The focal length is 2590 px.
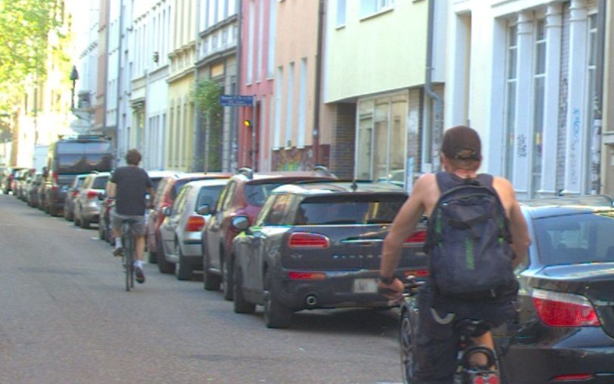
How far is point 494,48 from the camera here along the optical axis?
36.6 meters

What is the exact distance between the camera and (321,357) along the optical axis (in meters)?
22.5

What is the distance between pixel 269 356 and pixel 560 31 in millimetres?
12656

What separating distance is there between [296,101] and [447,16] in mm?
17836

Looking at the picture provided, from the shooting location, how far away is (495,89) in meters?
36.6

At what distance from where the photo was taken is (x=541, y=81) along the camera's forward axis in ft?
111

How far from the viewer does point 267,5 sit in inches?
2575

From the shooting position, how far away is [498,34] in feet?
120

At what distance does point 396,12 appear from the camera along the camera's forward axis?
150ft

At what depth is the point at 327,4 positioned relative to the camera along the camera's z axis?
52928mm

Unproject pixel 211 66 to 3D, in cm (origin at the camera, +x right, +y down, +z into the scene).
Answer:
(-290, -378, 7885)

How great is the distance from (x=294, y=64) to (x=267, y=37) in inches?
196

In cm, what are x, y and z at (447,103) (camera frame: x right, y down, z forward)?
(220, -139, 4062)

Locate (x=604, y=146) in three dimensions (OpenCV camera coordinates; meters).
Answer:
(3.57, -0.55, 30.97)

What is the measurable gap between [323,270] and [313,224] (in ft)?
1.70

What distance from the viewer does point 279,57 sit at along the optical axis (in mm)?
62464
